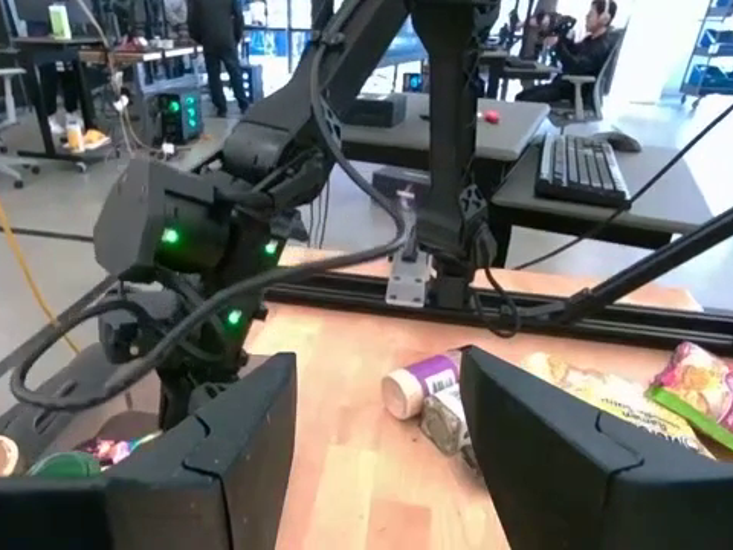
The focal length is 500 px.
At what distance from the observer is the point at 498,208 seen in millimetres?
906

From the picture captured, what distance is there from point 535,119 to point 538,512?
1.207m

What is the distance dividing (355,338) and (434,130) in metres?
0.259

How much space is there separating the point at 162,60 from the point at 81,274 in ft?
9.358

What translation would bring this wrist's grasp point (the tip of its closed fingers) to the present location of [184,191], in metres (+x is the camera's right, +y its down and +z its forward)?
(-0.118, -0.073, 0.196)

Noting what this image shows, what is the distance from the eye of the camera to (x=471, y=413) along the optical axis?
100 millimetres

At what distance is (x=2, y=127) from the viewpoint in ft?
11.368

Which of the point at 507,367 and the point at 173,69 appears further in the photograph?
the point at 173,69

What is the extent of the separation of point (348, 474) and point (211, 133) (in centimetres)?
470.6

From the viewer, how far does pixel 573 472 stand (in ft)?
0.220

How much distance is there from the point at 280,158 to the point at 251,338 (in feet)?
1.049

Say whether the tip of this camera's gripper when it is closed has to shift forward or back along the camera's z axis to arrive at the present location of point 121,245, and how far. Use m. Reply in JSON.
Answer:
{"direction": "forward", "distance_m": 0.179}

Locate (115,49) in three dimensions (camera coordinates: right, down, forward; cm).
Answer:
(-200.7, -179.9, 379.5)

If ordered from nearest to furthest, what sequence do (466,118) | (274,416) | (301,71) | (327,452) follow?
1. (274,416)
2. (301,71)
3. (327,452)
4. (466,118)

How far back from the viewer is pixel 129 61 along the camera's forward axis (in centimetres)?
387.6

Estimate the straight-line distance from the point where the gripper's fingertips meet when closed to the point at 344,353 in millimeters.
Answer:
478

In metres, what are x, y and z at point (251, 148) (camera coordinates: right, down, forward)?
(-0.081, -0.088, 0.341)

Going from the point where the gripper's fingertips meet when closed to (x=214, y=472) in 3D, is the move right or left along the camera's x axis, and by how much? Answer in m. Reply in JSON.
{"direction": "left", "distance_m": 0.020}

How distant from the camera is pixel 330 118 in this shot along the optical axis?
36.3 cm

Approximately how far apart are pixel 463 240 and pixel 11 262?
274.3 cm

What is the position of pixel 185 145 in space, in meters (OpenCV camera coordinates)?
(-1.658, -1.178, 4.407)

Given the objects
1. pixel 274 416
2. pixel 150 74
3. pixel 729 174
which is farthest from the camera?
pixel 150 74

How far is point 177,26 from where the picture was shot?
4549mm

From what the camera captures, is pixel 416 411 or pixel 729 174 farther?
pixel 729 174

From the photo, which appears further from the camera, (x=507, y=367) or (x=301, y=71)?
(x=301, y=71)

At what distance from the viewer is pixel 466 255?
619 mm

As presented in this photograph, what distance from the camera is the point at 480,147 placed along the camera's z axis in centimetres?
92.8
